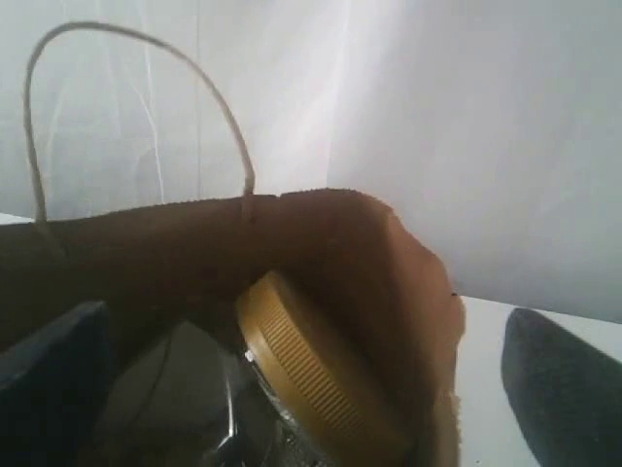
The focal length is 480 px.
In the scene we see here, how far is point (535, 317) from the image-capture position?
0.111m

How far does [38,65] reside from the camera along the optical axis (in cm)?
53.3

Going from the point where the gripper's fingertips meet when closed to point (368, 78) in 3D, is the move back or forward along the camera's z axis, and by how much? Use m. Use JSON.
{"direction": "forward", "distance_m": 0.364}

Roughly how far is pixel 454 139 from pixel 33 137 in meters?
0.503

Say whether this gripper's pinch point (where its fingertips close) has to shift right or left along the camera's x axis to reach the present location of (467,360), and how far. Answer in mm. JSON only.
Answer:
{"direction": "right", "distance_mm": 156}

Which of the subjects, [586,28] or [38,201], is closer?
[586,28]

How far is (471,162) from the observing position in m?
0.528

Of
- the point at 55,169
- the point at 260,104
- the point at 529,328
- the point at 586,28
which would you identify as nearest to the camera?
the point at 529,328

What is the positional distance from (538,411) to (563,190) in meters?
0.493

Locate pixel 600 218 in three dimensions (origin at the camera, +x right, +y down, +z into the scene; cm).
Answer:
(33.0, 0.7, 55.0)

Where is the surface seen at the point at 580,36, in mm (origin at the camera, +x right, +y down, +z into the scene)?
(246, -159, 438)

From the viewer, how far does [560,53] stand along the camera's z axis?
1.474 ft

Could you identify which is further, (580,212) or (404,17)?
(580,212)

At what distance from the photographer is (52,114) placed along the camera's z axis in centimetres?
57.0

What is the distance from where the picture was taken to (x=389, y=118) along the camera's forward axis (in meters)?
0.507

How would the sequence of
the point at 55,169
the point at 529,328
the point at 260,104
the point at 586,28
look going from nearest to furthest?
the point at 529,328
the point at 586,28
the point at 260,104
the point at 55,169

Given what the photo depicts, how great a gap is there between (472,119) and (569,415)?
44.2 cm

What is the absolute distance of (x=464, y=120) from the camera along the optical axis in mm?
499

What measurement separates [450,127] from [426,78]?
0.062 meters

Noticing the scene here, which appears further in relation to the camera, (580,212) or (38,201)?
(38,201)

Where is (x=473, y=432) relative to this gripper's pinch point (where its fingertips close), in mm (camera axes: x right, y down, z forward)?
(142, 157, 295)

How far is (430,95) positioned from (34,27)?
0.417 metres

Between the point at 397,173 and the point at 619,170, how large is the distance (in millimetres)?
230

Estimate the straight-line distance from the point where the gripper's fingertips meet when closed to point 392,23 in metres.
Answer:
0.398

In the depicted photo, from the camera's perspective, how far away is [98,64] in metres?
0.519

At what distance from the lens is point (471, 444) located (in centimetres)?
40.6

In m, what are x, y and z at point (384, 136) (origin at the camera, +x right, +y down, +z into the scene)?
(0.082, -0.082, 0.522)
